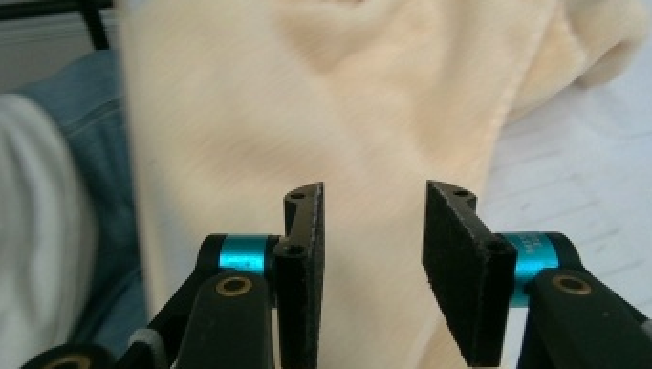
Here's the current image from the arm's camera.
Question: What distance separates the sleeve at (4, 260) from the spot at (67, 157)?
Answer: Straight line: 0.090m.

Question: What distance separates the spot at (400, 140) from the spot at (400, 310)?
Answer: Straight line: 0.101m.

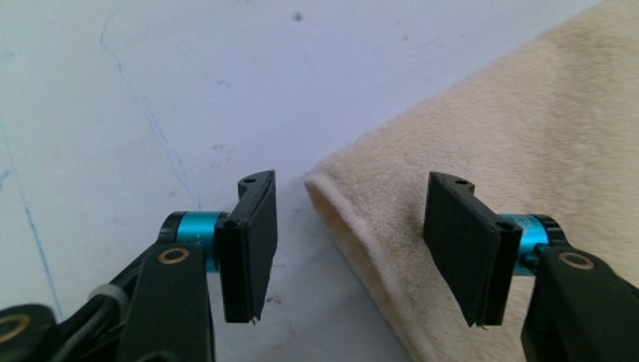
Question: What distance separates the towel at (354, 204) from the spot at (272, 142)?
Answer: Straight line: 0.052m.

Question: What distance separates the spot at (332, 302) from the spot at (490, 145)?
Answer: Straight line: 0.087m.

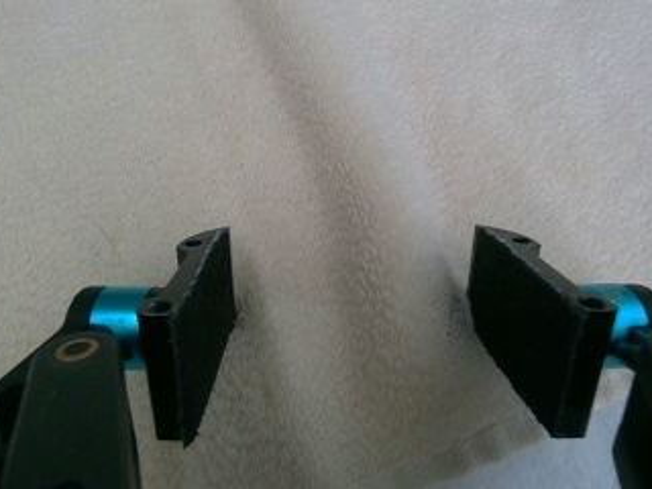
Question: What distance separates the towel at (333, 131) from the spot at (345, 131)?
Answer: Straight line: 0.004m.

Question: What distance separates the spot at (227, 90) from the spot at (296, 125)?
Answer: Straight line: 0.030m.

